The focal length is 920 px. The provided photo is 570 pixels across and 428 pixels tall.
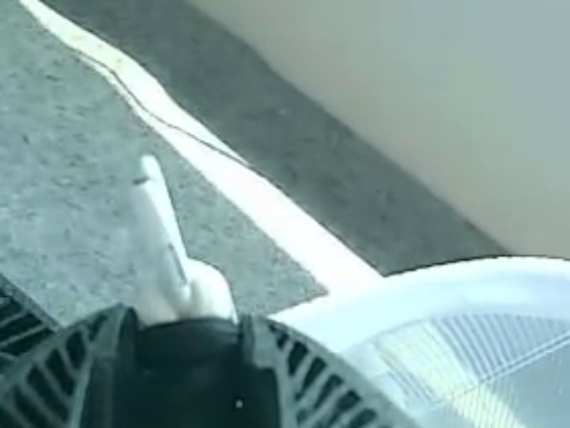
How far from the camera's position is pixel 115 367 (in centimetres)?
11.7

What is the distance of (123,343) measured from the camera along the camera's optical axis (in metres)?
0.123

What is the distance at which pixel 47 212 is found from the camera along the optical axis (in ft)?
1.403

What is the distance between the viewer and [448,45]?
1.757 ft

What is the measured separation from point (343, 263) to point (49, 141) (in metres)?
0.165

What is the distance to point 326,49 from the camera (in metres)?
0.585

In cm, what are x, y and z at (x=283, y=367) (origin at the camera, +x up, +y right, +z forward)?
(-1.9, 0.0, 11.4)

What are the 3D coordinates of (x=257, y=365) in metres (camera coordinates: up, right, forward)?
(-0.019, -0.003, 0.116)

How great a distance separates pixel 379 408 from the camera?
10.5cm

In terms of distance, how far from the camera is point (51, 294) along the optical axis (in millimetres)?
393

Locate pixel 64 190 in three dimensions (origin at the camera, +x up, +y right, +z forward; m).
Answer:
(0.011, -0.108, 0.443)

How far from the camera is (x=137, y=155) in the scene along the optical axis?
1.583 feet

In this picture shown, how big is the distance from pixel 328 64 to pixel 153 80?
0.118 metres

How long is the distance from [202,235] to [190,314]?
0.327m

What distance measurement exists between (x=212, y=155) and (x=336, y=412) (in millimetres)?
410

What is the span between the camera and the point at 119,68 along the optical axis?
21.16 inches
